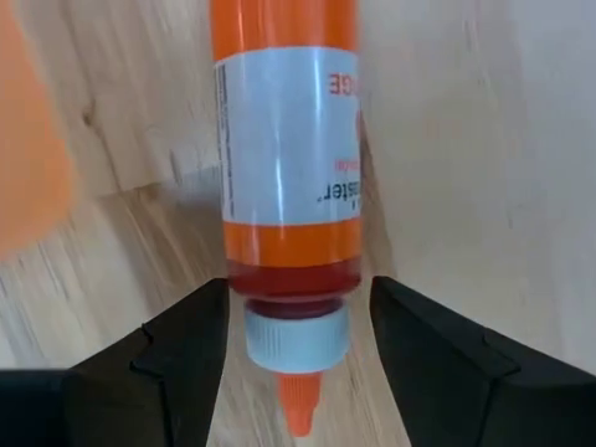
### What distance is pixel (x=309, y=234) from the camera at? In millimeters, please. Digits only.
92

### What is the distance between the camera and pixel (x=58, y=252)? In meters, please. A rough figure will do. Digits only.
0.12

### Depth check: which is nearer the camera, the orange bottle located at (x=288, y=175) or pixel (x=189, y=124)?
orange bottle located at (x=288, y=175)

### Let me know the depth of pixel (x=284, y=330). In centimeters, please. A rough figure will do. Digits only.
10

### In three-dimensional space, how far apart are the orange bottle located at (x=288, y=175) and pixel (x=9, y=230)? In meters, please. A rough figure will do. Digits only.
0.10

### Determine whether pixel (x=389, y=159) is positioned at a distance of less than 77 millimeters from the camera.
No.

